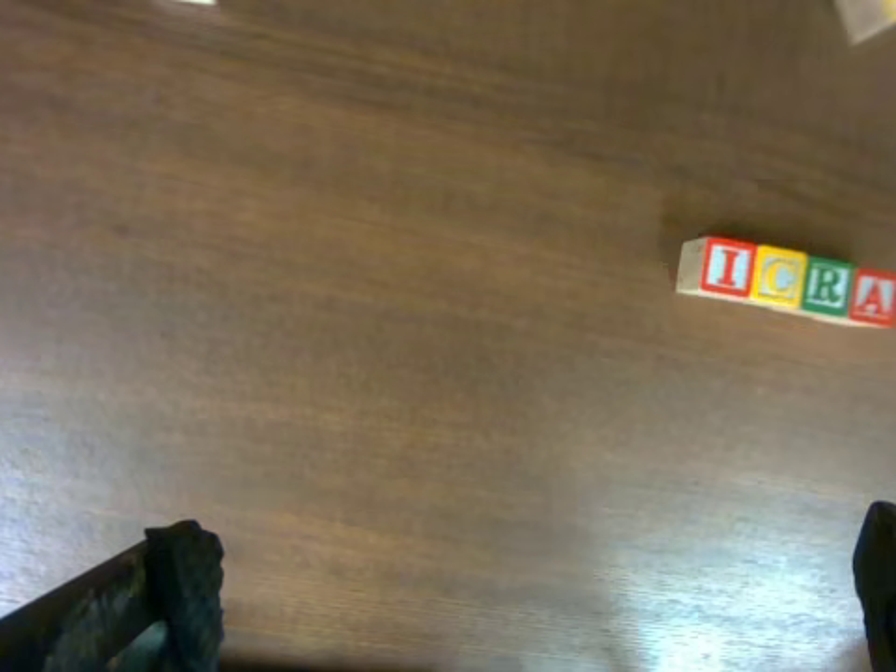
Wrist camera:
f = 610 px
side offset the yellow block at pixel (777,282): right 14.1 centimeters
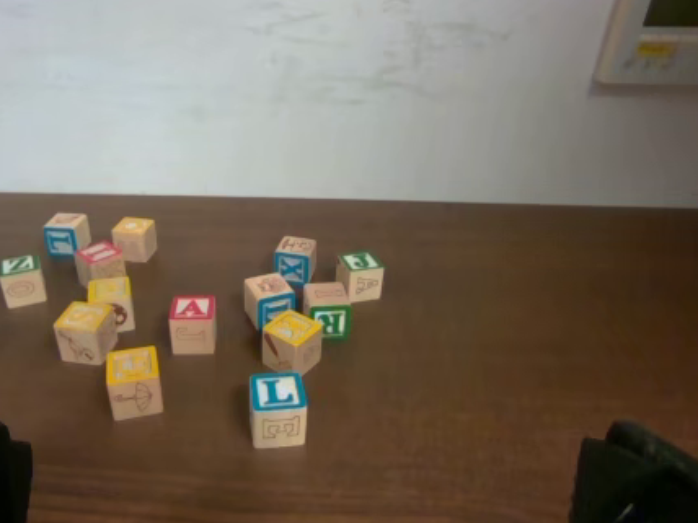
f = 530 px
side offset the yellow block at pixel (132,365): left 8.7 centimeters
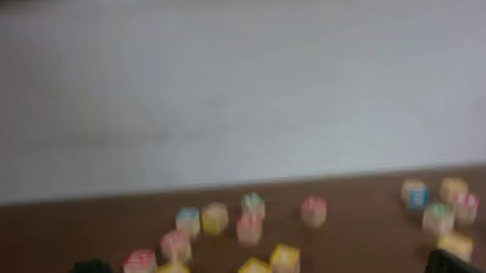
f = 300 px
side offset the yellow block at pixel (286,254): right 3.4 centimeters
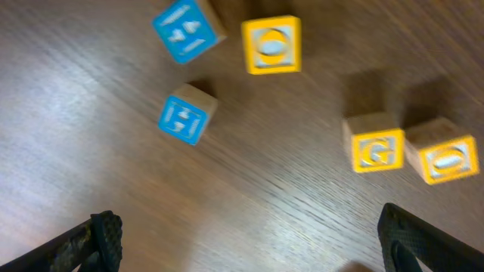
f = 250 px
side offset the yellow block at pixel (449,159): right 13.6 centimeters
